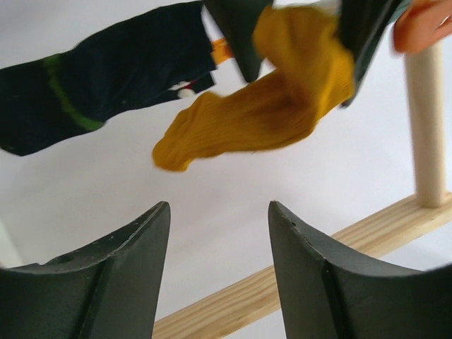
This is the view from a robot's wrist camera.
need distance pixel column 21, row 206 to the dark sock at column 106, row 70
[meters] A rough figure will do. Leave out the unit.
0.33
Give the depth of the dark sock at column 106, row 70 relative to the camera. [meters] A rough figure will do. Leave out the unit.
0.27
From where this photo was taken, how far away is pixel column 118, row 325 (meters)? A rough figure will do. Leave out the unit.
0.08
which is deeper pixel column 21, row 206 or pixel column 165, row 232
pixel column 21, row 206
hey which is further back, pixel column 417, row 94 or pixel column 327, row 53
pixel column 417, row 94
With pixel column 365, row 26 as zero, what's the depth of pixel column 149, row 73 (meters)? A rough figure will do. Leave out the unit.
0.16
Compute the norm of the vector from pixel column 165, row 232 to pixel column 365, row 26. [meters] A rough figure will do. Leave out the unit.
0.12
